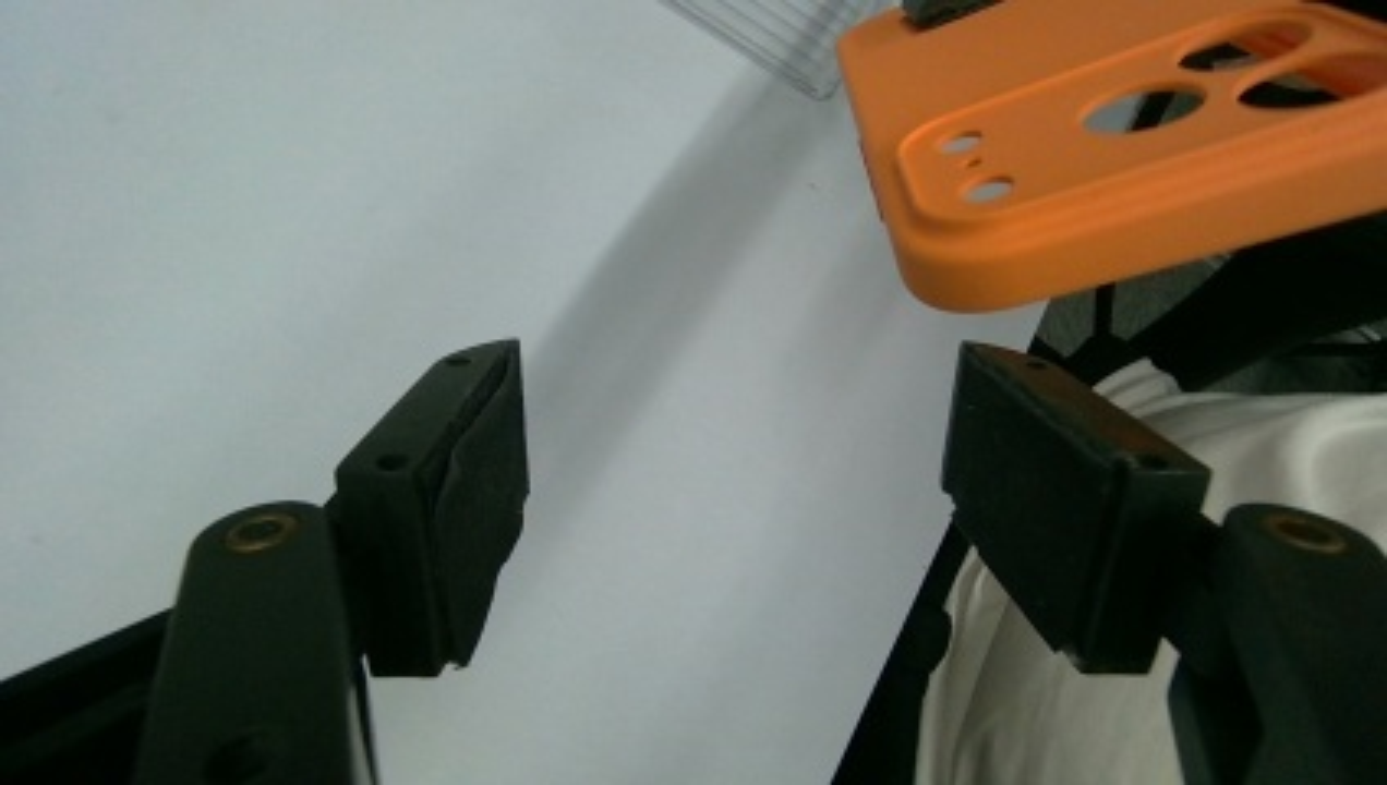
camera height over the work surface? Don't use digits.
twenty-seven centimetres
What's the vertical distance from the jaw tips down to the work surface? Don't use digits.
sixteen centimetres
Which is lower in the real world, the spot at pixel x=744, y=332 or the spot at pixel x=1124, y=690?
the spot at pixel x=744, y=332
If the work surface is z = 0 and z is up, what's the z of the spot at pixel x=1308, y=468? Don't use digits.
five centimetres
